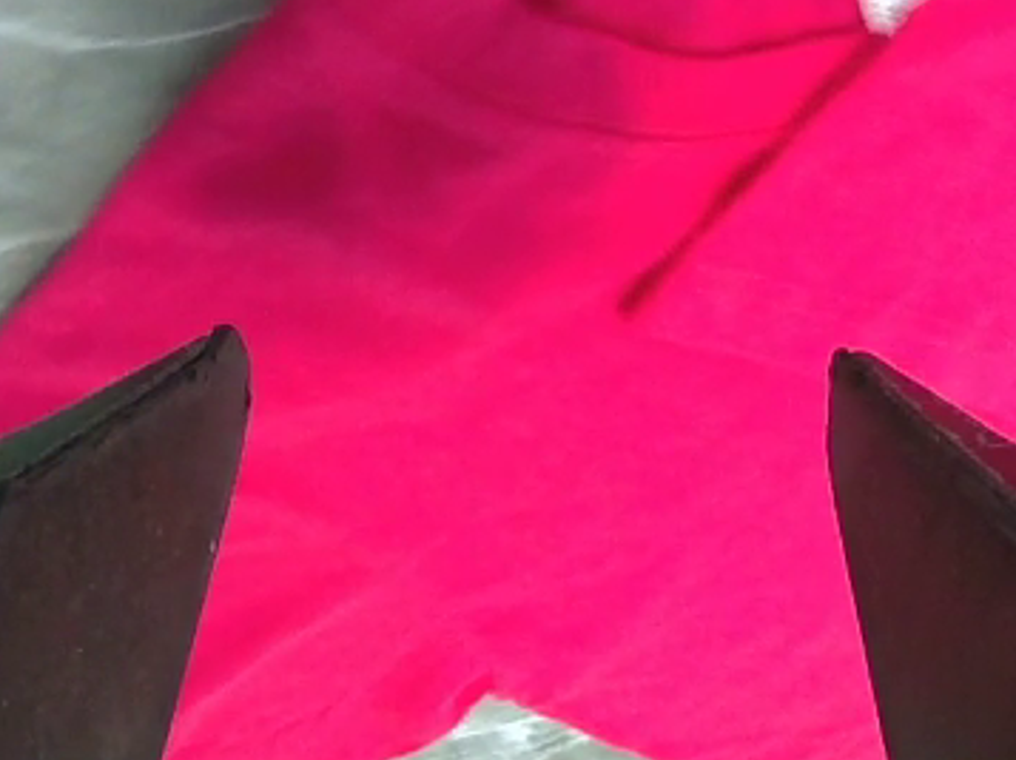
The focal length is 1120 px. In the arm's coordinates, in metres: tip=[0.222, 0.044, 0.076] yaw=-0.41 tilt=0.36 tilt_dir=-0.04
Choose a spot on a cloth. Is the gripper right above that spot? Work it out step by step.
Cloth: pixel (556, 177)
Spot straight below the gripper: (424, 90)
Offset right in the image ≈ 0.025 m
Offset up in the image ≈ -0.026 m
Image right, in the arm's axes = (cos(yaw), sin(yaw)) = (cos(-0.41), sin(-0.41)) = (0.917, -0.399)
Image up, in the arm's axes = (-sin(yaw), cos(yaw)) = (0.399, 0.917)
Move = offset right × image right + offset up × image up = 0.025 × (0.917, -0.399) + (-0.026) × (0.399, 0.917) = (0.013, -0.034) m
Goal = tip + move = (0.222, 0.044) + (0.013, -0.034) = (0.235, 0.010) m
Distance to move = √(0.013² + (-0.034)²) = 0.036 m
Lined up (within 0.02 m)? 0.036 ≥ 0.02, so no
